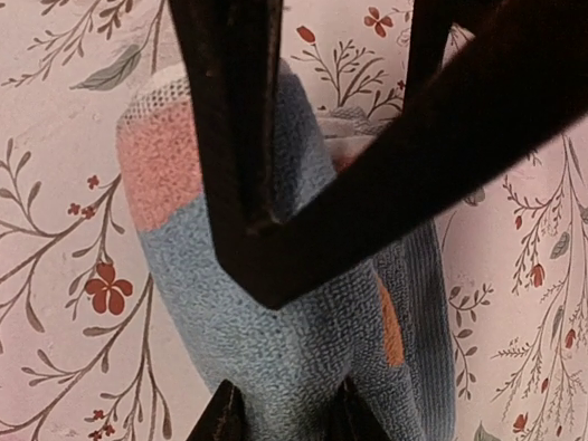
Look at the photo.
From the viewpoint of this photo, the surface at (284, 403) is 75 mm away.
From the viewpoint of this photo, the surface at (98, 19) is 110 mm away.
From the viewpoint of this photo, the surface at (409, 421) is 95 mm away.
